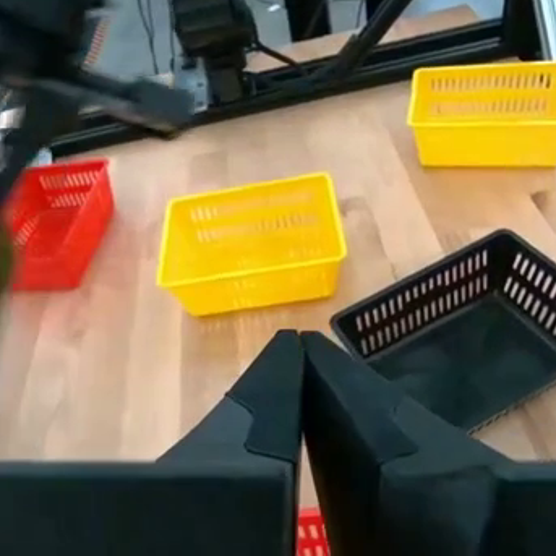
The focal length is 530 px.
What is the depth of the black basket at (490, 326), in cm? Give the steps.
Physical size ≈ 10.9 cm
Opposite edges: (445, 258), (524, 400)
Size in the image = √((524 - 445)² + (400 - 258)²) = 162 px
Distance = focal length · physical size / size in the image = 530 · 10.9 / 162 = 35.7 cm
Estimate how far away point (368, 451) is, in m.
0.061
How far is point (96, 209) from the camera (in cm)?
55.3
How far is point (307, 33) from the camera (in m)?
0.819
